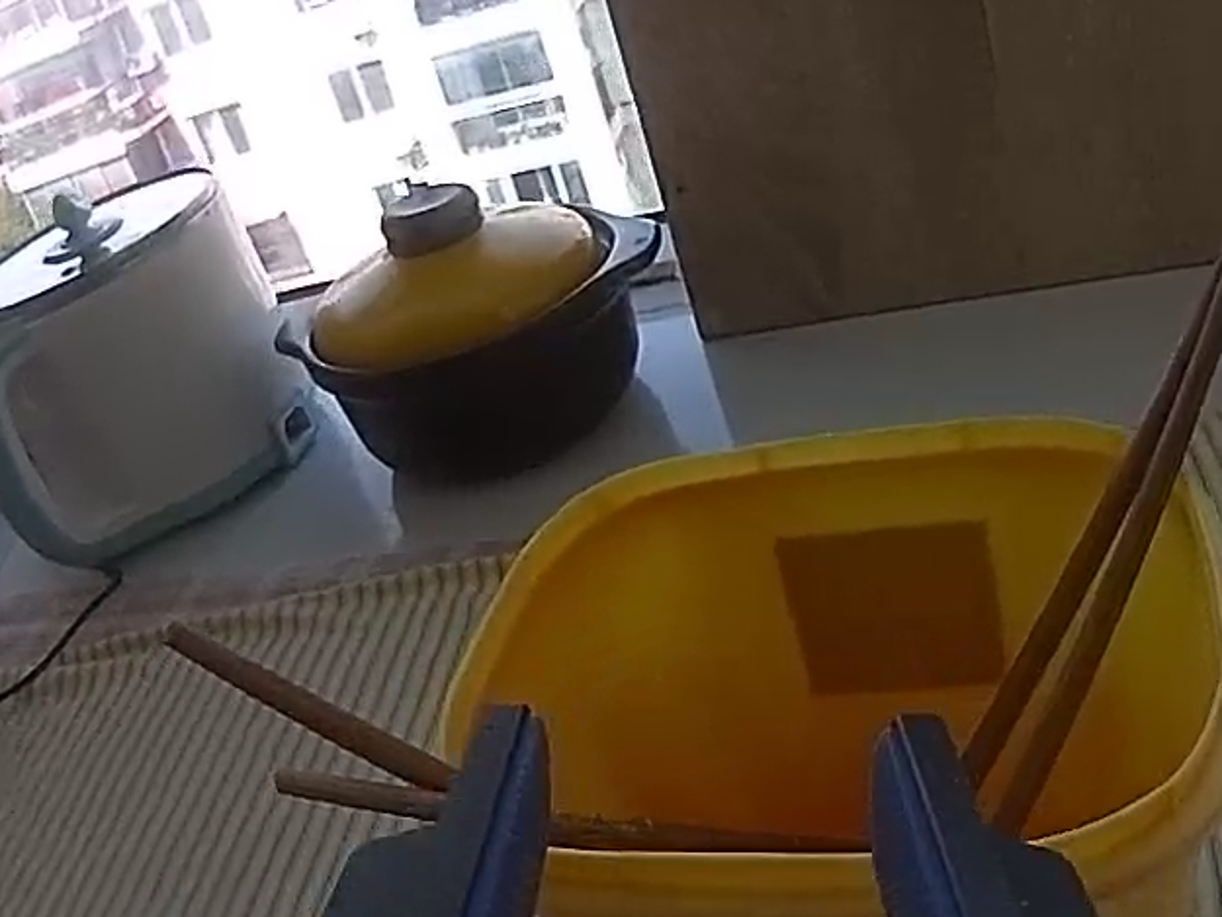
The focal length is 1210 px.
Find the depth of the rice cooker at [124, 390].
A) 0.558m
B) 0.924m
A) 0.558m
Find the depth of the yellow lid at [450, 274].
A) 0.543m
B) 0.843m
A) 0.543m
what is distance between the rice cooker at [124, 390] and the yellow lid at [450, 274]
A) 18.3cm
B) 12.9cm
A) 18.3cm
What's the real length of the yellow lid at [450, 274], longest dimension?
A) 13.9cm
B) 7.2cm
A) 13.9cm
